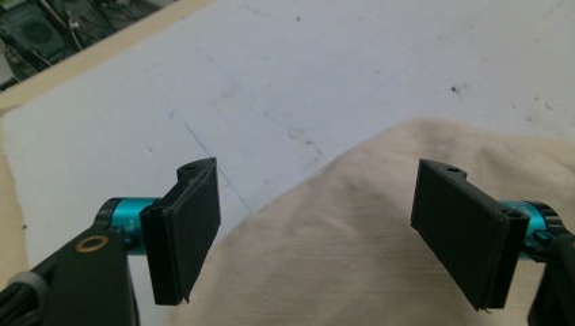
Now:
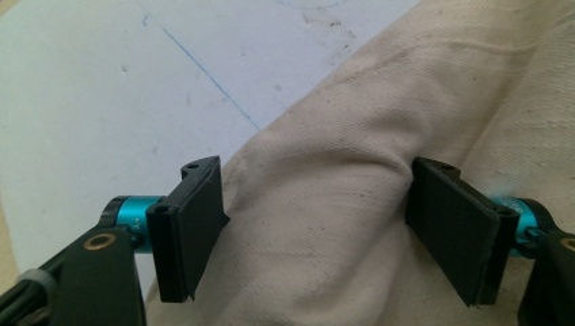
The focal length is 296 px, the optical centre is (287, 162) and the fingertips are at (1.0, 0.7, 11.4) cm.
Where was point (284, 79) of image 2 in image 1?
[271, 176]
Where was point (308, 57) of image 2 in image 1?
[289, 163]
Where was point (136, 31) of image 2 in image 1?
[163, 123]
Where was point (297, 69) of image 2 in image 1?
[281, 171]
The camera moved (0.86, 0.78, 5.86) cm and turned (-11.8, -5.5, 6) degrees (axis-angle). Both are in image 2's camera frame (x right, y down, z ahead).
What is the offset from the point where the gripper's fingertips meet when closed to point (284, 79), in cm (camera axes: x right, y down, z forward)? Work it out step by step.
Match in image 1: (271, 176)
Lens distortion: small
Without the rotation = (271, 176) rotated by (11.8, 5.5, -6) degrees = (298, 115)
Parallax in y = 115 - 79 = 36 px
Pixels from centre = 115 - 162 = -47 px
Depth = (focal length · move down - pixels from centre · move ahead) / parallax = (296 · 0.78 - (-47) · 5.86) / 36 = (230.88 - (-275.42)) / 36 = 506.3 / 36 = 14.1 cm
Right of the camera = (x - centre x) · depth / focal length = (284 - 287) · 14.1 / 296 = -0.1 cm
Down from the camera = (y - centre y) · depth / focal length = (79 - 162) · 14.1 / 296 = -4.0 cm
Offset = (right, down, depth) - fingertips = (-0.1, -4.0, 14.1) - (1.0, 0.7, 11.4) = (-1.1, -4.7, 2.7) cm
Between the fingers? no
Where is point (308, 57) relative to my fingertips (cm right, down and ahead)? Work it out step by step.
Match in image 1: (289, 163)
Lens distortion: small
Without the rotation = (289, 163) rotated by (11.8, 5.5, -6) degrees = (315, 99)
Parallax in y = 99 - 57 = 42 px
Pixels from centre = 99 - 162 = -63 px
Depth = (focal length · move down - pixels from centre · move ahead) / parallax = (296 · 0.78 - (-63) · 5.86) / 42 = (230.88 - (-369.18)) / 42 = 600.06 / 42 = 14.3 cm
Right of the camera = (x - centre x) · depth / focal length = (308 - 287) · 14.3 / 296 = 1.0 cm
Down from the camera = (y - centre y) · depth / focal length = (57 - 162) · 14.3 / 296 = -5.1 cm
Offset = (right, down, depth) - fingertips = (1.0, -5.1, 14.3) - (1.0, 0.7, 11.4) = (0.0, -5.8, 2.9) cm
Between the fingers? no
